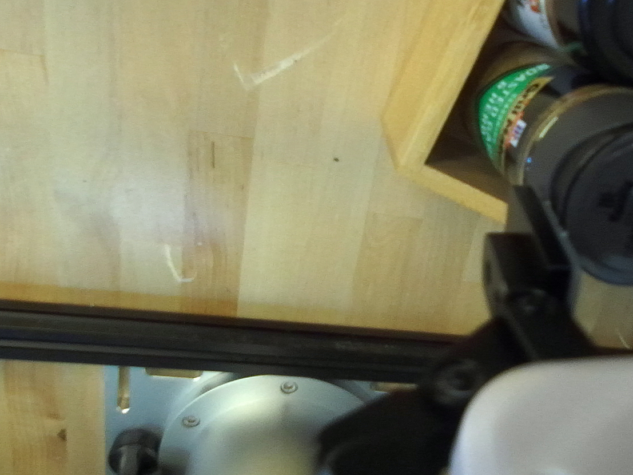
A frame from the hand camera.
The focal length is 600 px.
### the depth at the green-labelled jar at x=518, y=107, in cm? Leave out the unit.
16.6

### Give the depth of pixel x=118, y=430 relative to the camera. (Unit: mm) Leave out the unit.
344

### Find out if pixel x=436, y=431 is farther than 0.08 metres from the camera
Yes

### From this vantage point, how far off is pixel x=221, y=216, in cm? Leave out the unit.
29.3

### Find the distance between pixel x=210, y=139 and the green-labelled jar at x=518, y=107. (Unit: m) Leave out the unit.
0.151

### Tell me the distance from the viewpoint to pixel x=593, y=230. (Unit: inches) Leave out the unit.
5.2

